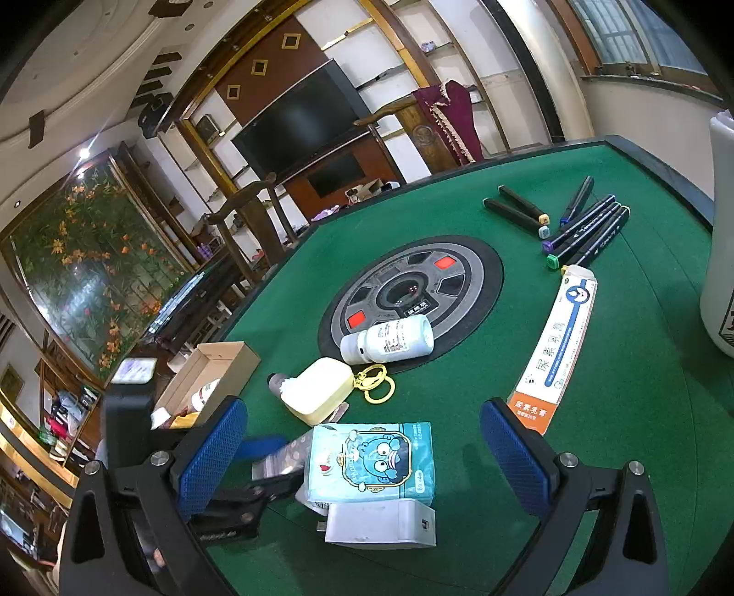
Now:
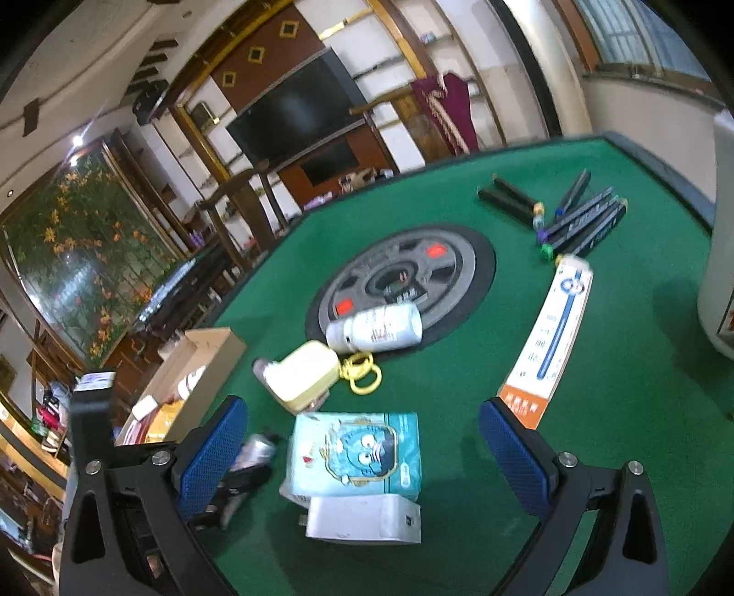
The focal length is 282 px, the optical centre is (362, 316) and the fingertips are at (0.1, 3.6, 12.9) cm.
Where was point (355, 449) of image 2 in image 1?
[371, 457]
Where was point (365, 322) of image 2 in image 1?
[378, 334]
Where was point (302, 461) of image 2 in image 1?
[319, 470]
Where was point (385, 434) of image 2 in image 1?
[399, 442]
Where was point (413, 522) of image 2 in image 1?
[428, 526]
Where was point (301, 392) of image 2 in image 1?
[318, 406]
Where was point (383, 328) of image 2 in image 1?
[395, 339]
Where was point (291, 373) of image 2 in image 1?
[307, 387]
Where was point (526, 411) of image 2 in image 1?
[535, 417]
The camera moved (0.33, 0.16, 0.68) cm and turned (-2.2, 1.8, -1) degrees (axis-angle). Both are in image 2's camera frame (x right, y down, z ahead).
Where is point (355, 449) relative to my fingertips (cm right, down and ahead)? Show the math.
Same point in image 1: (371, 457)
Lens distortion: small
Corrected for the turn = (371, 457) rotated by (2.2, -1.8, 1) degrees = (360, 444)
Disparity in x = 360 - 355 = 5 px, too small to triangulate
Depth ≈ 15.2 cm
Right of the camera ≈ -0.4 cm
Down from the camera ≈ 7.7 cm
Offset = (right, down, depth) - fingertips = (-0.4, 7.7, 15.2) - (0.1, 3.6, 12.9) = (-0.5, 4.1, 2.3) cm
Between the fingers? no
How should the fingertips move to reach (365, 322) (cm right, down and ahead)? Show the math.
Same point in image 1: (378, 334)
Lens distortion: small
Corrected for the turn = (378, 334) rotated by (2.2, -1.8, 1) degrees = (369, 323)
Disparity in x = 369 - 365 = 4 px, too small to triangulate
Depth ≈ 23.0 cm
Right of the camera = (x - centre x) × depth / focal length = (365 - 362) × 23.0 / 282 = 0.2 cm
Down from the camera = (y - centre y) × depth / focal length = (322 - 316) × 23.0 / 282 = 0.5 cm
Offset = (right, down, depth) - fingertips = (0.2, 0.5, 23.0) - (0.1, 3.6, 12.9) = (0.1, -3.1, 10.1) cm
Between the fingers? no
